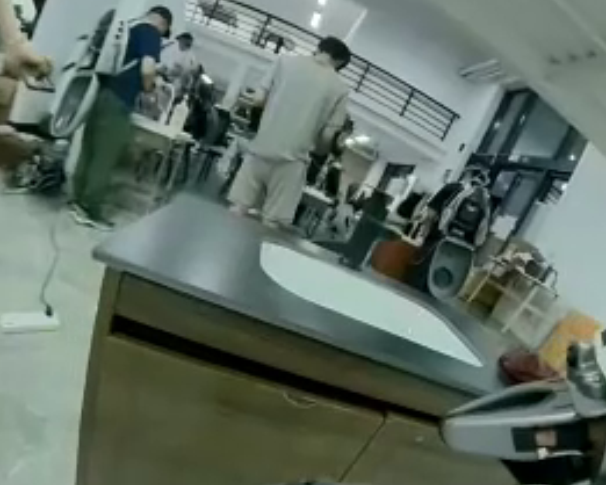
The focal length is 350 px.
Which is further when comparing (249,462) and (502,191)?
(502,191)

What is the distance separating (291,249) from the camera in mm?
710

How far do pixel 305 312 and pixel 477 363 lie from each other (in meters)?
0.337

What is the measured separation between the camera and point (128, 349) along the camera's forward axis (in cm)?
36.4

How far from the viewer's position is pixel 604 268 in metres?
3.399

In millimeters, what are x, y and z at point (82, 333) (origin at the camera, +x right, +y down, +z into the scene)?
(-894, 338, 1249)

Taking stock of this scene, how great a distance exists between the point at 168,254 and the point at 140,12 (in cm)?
318.5

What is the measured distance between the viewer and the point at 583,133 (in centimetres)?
315.7

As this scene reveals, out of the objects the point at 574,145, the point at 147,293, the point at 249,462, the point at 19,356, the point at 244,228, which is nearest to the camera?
the point at 147,293

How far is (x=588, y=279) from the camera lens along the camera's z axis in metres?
3.547

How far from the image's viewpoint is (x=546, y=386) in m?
0.238

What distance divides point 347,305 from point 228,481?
0.330 m

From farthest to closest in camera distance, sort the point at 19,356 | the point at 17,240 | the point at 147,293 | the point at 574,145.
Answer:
the point at 574,145 > the point at 17,240 > the point at 19,356 > the point at 147,293

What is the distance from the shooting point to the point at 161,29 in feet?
7.757

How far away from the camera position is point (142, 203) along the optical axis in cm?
279.8

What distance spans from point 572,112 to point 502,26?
1.118 m

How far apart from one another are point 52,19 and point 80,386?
133.13 inches

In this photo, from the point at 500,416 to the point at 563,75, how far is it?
12.786ft

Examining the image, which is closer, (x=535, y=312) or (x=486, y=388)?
(x=486, y=388)

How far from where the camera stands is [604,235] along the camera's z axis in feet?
11.677

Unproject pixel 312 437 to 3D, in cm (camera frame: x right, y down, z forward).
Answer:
(1.3, 26.4, 43.0)

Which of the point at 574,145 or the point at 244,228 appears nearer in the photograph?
the point at 244,228

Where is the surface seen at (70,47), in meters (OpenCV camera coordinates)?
(-2.032, -1.820, 2.711)
